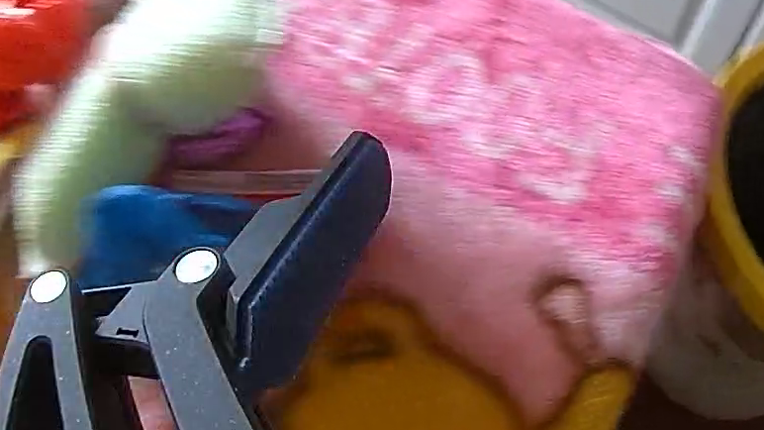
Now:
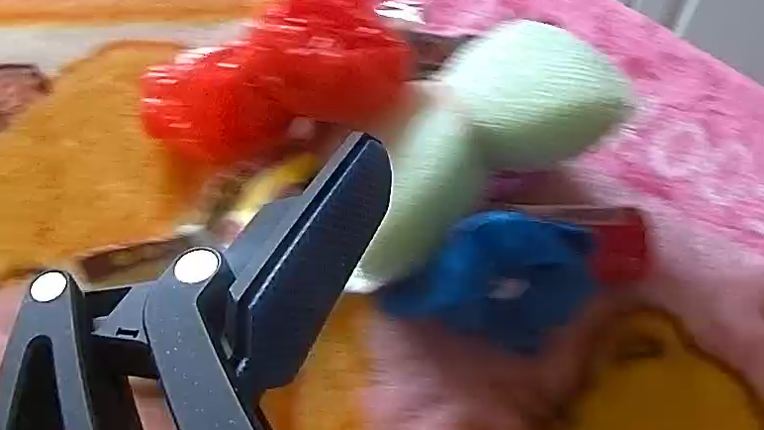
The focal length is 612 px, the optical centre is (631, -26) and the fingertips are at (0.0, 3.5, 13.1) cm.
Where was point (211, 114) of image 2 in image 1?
out of view
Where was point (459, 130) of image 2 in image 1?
[104, 89]
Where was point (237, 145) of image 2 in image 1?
out of view
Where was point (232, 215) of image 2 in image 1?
out of view
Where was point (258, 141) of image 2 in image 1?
out of view
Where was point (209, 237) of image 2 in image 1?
out of view
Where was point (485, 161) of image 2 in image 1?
[133, 123]
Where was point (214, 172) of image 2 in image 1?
out of view
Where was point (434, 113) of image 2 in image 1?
[90, 71]
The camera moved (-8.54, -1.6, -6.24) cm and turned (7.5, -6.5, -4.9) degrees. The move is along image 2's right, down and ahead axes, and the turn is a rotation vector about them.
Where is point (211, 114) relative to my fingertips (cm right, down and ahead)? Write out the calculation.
Match in image 1: out of view, so can't triangulate
Depth ≈ 20.3 cm
Right of the camera ≈ -17.2 cm
Down from the camera ≈ 5.8 cm
Offset = (right, down, depth) − fingertips = (-17.2, 5.8, 20.3) − (0.0, 3.5, 13.1) = (-17.2, 2.3, 7.2) cm
Would closing now pinch that exact spot? no
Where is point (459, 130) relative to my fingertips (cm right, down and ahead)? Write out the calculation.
Match in image 1: (104, 89)
Lens distortion: too large to triangulate
Depth ≈ 20.6 cm
Right of the camera ≈ -6.1 cm
Down from the camera ≈ 5.5 cm
Offset = (right, down, depth) − fingertips = (-6.1, 5.5, 20.6) − (0.0, 3.5, 13.1) = (-6.1, 2.0, 7.5) cm
Would closing now pinch that exact spot? no
